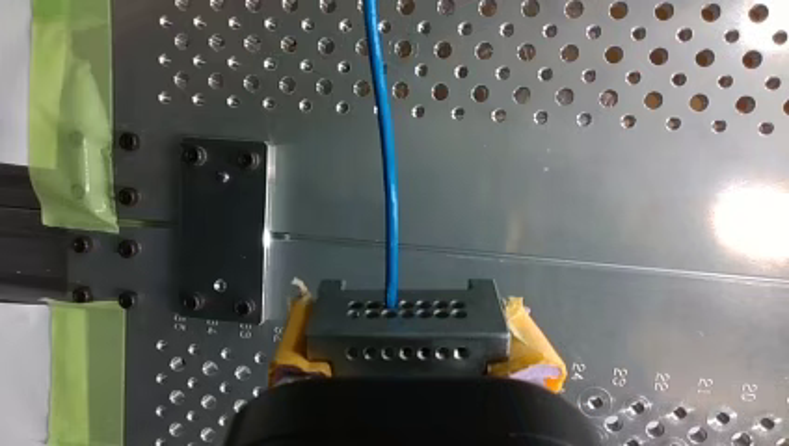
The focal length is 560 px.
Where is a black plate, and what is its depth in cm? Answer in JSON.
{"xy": [224, 227], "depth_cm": 30.5}
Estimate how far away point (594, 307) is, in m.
0.280
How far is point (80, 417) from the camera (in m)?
0.341
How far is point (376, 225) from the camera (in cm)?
29.5
